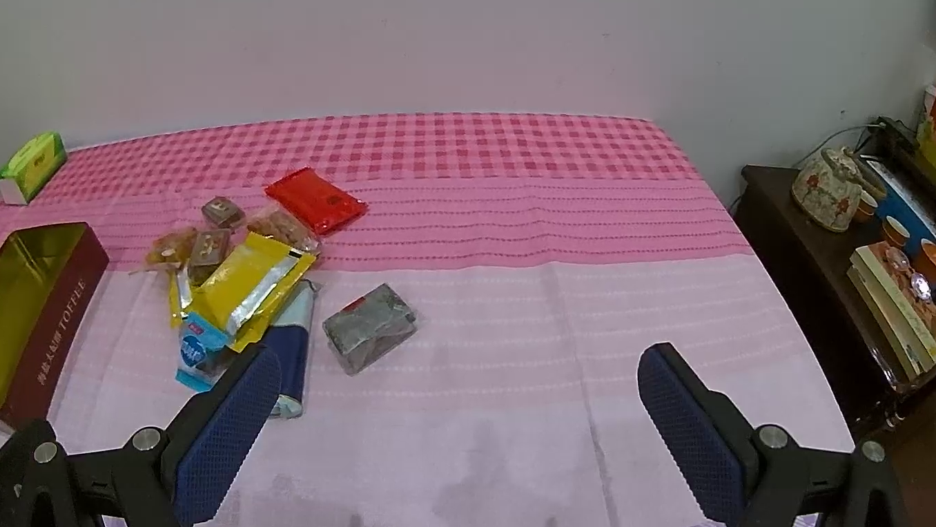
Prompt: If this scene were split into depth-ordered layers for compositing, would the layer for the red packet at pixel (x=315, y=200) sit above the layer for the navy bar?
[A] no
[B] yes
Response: A

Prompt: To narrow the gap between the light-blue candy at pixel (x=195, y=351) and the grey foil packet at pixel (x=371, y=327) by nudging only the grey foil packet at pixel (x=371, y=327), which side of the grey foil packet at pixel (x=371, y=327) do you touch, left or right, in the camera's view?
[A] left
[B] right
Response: B

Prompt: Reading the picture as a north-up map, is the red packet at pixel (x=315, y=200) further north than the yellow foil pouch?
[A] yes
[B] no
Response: A

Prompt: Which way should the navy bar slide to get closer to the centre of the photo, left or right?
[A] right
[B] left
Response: A

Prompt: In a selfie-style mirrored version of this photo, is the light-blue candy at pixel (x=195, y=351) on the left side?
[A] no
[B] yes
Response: A

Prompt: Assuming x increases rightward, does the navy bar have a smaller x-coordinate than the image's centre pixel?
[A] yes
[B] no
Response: A

